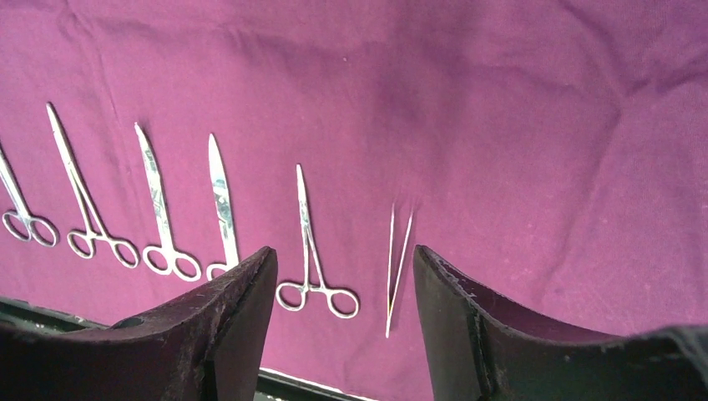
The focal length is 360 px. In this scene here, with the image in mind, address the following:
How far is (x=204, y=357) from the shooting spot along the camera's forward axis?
74 mm

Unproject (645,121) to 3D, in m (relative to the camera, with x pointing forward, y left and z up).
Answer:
(0.168, -0.137, 0.038)

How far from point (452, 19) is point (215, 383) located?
17.1 cm

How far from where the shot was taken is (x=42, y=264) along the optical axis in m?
0.343

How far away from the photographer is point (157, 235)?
28.6 cm

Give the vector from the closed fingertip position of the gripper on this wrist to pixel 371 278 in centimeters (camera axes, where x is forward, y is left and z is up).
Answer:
(10.7, -1.6, -3.3)

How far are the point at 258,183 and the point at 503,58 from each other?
6.30 inches

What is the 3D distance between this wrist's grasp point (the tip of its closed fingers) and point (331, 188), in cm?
8.4

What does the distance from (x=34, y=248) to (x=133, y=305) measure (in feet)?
0.344

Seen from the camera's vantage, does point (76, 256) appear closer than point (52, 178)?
No

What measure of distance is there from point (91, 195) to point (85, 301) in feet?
0.461

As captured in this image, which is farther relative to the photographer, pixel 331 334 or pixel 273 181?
pixel 331 334

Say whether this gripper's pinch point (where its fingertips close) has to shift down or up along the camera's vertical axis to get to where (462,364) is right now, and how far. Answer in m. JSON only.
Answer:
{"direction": "down", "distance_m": 0.018}

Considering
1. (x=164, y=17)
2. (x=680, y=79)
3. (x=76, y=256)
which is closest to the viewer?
(x=680, y=79)

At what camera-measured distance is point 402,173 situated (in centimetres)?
21.1

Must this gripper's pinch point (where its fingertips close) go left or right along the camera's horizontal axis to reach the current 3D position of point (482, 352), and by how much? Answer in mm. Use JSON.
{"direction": "right", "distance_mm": 30}

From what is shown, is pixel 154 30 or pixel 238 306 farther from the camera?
pixel 154 30

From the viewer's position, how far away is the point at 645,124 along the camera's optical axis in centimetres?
16.9

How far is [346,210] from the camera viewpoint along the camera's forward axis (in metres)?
0.232

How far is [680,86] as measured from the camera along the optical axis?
15.8 cm

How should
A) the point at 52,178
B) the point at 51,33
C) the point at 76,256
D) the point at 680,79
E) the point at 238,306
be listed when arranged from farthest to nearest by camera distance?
the point at 76,256 > the point at 52,178 > the point at 51,33 > the point at 680,79 > the point at 238,306

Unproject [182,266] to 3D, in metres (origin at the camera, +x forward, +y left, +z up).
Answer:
(0.297, 0.142, -0.052)

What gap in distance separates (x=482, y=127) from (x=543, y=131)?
0.097 ft

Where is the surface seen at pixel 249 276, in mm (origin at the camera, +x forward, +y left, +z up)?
(107, 31, -22)

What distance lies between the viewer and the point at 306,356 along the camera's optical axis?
315 millimetres

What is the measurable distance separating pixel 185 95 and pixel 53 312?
0.336 meters

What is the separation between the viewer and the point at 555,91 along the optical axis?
0.171m
